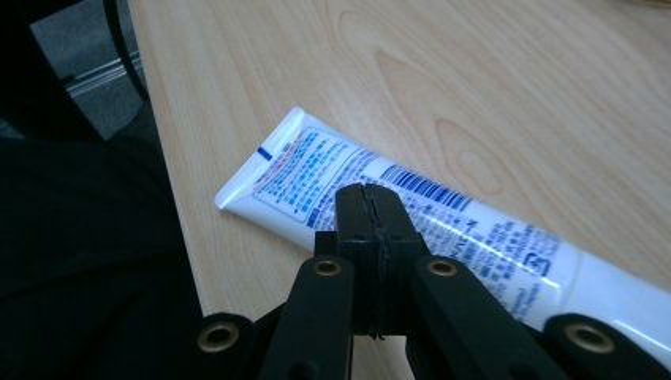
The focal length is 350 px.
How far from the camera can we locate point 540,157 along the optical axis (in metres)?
0.15

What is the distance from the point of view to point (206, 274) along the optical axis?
0.478 ft

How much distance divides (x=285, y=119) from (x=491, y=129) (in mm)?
97

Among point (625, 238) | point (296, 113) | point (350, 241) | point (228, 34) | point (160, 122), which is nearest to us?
point (350, 241)

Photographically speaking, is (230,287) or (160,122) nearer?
(230,287)

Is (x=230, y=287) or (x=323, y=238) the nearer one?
(x=323, y=238)

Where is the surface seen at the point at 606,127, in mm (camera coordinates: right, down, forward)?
(121, -28, 152)

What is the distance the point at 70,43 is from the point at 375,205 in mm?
1587

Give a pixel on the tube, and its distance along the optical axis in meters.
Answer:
[317,170], 0.138 meters

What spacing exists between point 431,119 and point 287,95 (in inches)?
3.02

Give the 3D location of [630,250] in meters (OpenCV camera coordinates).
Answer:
(0.111, 0.023, 0.128)

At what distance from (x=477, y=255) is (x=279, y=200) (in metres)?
0.08

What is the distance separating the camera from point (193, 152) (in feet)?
0.58

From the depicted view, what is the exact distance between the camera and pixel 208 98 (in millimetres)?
193

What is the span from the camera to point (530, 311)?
0.09 metres

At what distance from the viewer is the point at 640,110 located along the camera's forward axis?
153mm

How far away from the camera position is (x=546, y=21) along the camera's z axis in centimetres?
18.5

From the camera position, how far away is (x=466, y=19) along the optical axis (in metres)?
0.19
